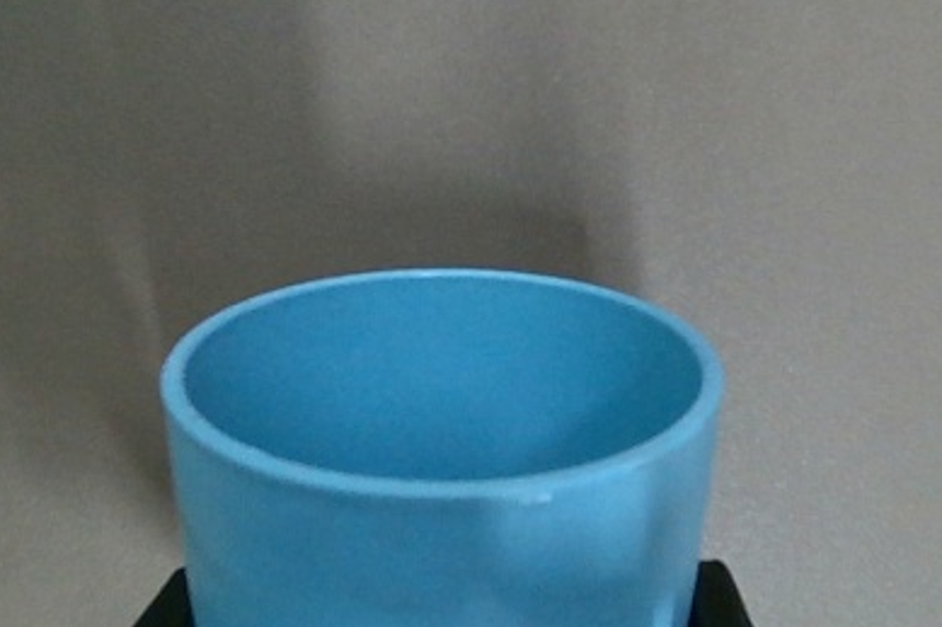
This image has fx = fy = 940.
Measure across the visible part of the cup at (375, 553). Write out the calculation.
Real span: about 6.9 cm
Edge pixels: (185, 553), (698, 553)
Span in pixels = 698 - 185 = 513 px
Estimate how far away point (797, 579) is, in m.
0.191
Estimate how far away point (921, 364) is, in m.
0.188
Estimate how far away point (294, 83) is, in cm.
16.7
